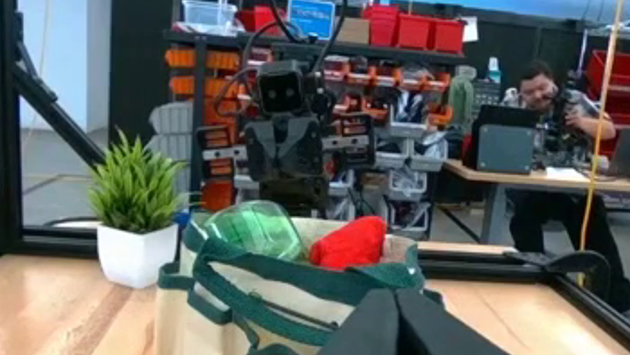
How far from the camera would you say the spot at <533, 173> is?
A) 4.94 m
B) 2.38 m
B
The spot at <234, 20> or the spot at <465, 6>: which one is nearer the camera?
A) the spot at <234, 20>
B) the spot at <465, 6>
A
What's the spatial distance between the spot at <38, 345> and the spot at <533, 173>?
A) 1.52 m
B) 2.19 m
B
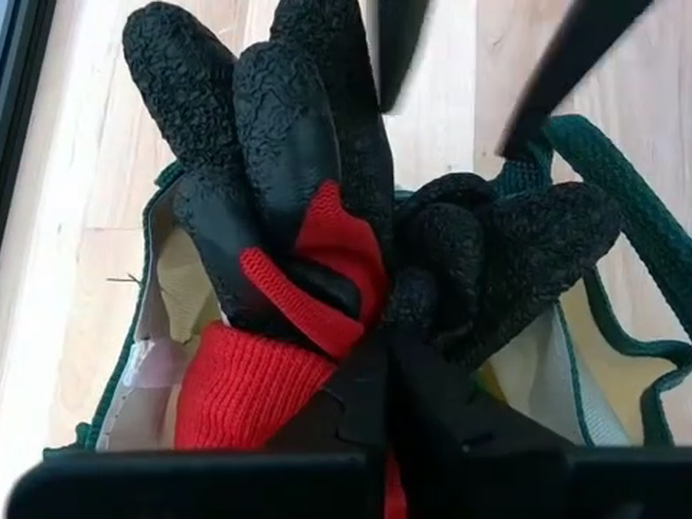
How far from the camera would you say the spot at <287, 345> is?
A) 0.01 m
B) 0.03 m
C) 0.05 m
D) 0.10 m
D
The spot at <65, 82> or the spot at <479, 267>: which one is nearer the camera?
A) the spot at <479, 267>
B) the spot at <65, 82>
A
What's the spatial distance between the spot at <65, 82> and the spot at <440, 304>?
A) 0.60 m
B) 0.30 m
B
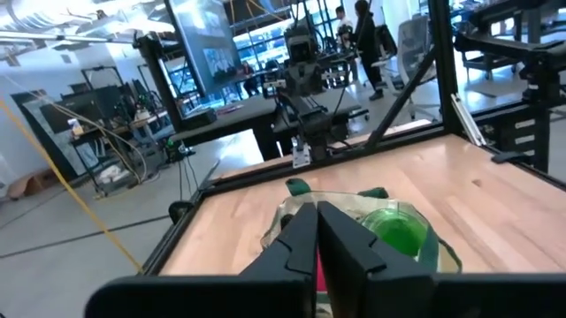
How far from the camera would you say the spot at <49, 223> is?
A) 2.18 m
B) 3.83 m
B
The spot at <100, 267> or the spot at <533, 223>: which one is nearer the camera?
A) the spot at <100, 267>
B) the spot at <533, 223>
B
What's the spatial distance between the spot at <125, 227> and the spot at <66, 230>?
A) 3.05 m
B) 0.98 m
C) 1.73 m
B
